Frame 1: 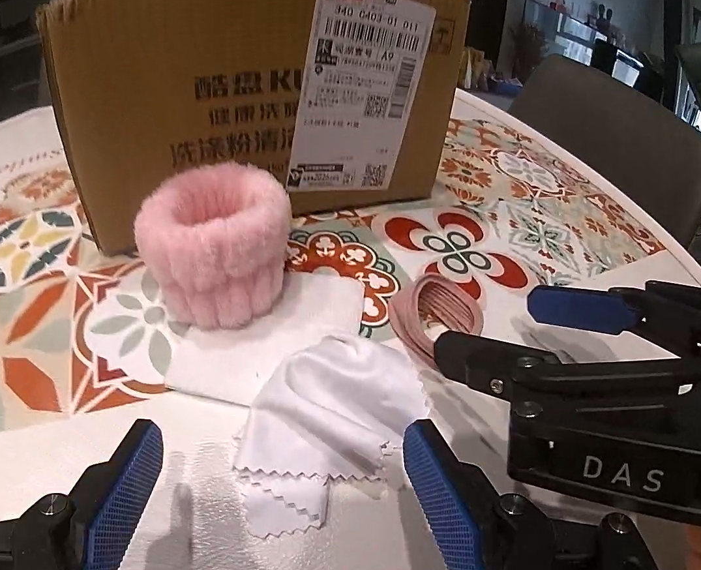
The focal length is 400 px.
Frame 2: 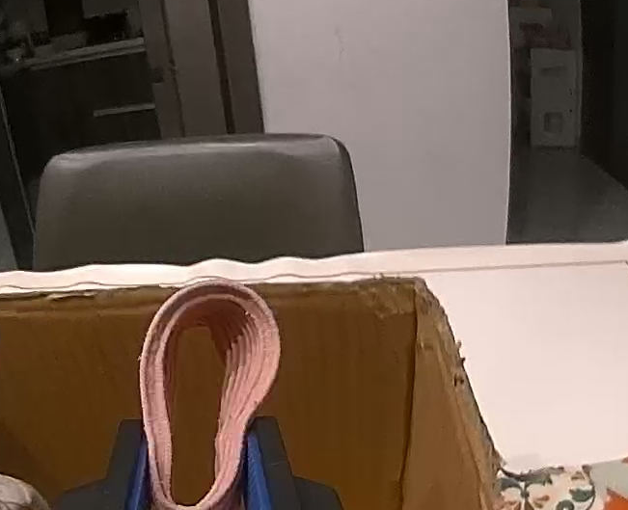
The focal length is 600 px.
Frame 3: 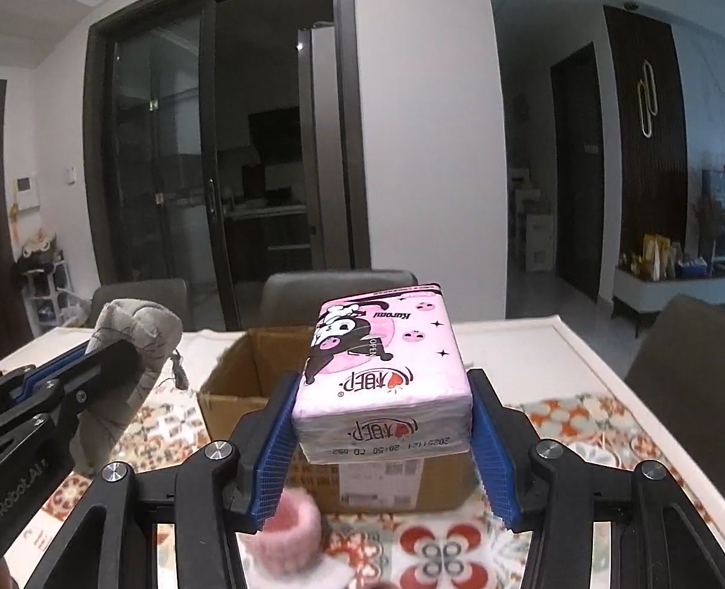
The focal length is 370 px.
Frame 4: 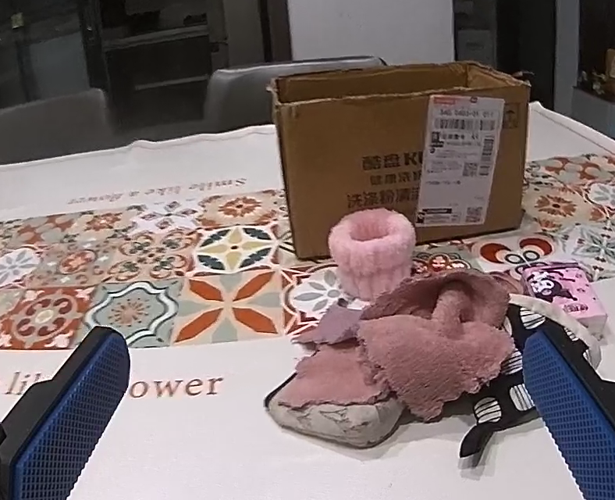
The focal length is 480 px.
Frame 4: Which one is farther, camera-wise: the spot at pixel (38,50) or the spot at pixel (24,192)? the spot at pixel (38,50)
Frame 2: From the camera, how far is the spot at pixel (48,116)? 3.150 meters
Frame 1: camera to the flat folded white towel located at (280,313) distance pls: 0.182 meters
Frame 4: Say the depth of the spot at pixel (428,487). 0.236 meters
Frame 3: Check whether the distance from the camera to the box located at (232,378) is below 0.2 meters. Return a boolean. false
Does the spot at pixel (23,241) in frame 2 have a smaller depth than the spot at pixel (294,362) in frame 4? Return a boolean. false
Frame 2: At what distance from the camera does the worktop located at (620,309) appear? 0.464 meters
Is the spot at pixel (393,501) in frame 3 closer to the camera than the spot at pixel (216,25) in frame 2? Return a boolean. true
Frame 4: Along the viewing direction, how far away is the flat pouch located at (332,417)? 0.264 meters
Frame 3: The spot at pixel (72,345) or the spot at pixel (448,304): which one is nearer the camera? the spot at pixel (72,345)
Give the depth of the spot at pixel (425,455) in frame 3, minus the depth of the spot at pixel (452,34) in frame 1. -0.095 meters
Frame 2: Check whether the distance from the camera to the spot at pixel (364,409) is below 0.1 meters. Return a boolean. false
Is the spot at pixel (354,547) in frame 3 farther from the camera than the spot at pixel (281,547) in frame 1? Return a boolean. true
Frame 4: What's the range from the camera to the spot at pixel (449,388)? 0.258 meters
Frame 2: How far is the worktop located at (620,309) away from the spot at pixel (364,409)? 0.331 meters
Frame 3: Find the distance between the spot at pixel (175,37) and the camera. 1.397 meters
